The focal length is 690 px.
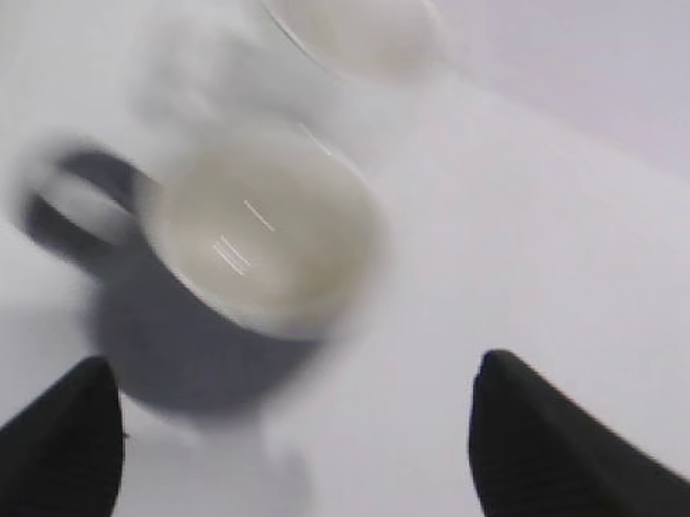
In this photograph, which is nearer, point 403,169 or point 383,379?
point 383,379

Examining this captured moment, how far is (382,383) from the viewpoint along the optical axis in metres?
0.273

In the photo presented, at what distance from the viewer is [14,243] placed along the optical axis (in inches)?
10.08

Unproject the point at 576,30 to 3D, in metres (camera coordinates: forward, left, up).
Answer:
(0.411, -0.133, 0.132)

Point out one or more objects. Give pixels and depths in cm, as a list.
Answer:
- dark mug (234, 276): 27.6 cm

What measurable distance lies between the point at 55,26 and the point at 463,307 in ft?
0.751

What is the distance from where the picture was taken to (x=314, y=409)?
258 mm

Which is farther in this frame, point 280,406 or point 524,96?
point 524,96

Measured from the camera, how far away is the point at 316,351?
0.271 meters

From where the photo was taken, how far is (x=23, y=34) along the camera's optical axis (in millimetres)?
313

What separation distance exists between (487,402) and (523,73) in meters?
0.320

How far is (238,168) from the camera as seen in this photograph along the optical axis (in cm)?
30.9

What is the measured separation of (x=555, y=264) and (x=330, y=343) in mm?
124

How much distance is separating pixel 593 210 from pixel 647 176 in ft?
0.158

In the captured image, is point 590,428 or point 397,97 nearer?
point 590,428

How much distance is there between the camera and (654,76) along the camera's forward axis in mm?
411

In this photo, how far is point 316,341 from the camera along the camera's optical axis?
0.274 metres

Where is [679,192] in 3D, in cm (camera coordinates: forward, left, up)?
(39.2, -18.3, 3.6)
